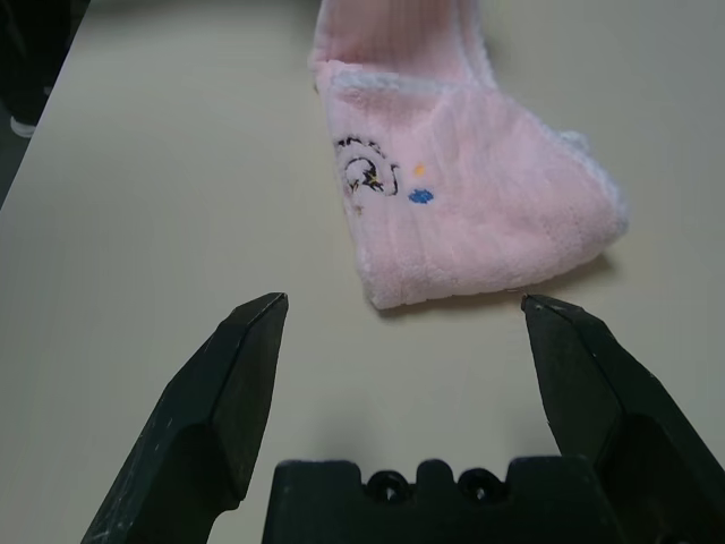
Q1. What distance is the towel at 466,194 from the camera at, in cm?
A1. around 22.9 centimetres

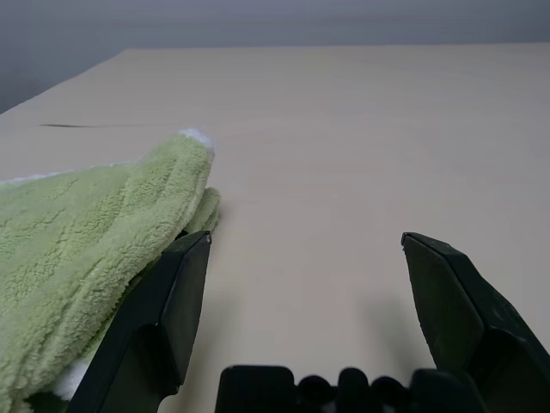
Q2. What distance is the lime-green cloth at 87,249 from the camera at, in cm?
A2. around 13.1 centimetres

